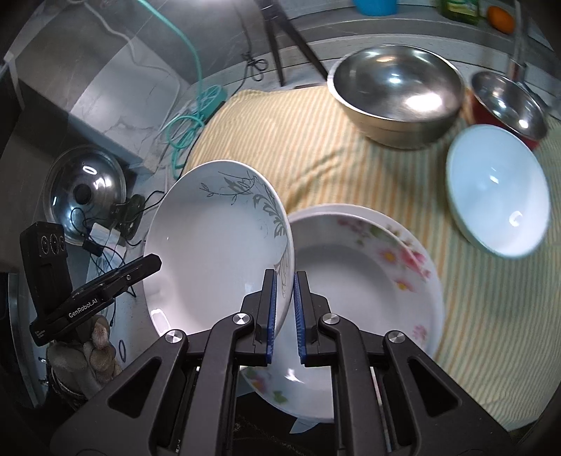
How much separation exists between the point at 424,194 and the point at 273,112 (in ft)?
0.83

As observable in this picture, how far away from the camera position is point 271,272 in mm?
118

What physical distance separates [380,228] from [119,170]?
0.70 m

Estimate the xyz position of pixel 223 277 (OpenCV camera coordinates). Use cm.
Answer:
(-4.9, 4.7, 17.5)

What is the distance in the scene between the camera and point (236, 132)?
0.34 m

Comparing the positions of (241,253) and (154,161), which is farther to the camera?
(154,161)

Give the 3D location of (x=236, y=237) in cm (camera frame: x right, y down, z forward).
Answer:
(-3.7, 1.3, 17.9)

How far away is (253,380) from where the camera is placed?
6.06 inches

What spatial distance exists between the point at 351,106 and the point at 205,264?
19.2 centimetres

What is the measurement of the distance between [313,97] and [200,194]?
22.4 centimetres

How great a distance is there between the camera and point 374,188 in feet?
0.66

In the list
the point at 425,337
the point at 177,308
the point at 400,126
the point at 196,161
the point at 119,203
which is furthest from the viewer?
the point at 119,203

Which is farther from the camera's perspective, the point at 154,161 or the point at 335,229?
the point at 154,161

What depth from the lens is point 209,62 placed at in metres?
0.44

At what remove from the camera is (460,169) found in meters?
0.12

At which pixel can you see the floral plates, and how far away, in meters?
(368, 281), 0.155 meters

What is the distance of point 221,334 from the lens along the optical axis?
6.8cm

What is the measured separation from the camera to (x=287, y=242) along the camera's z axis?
0.14 metres
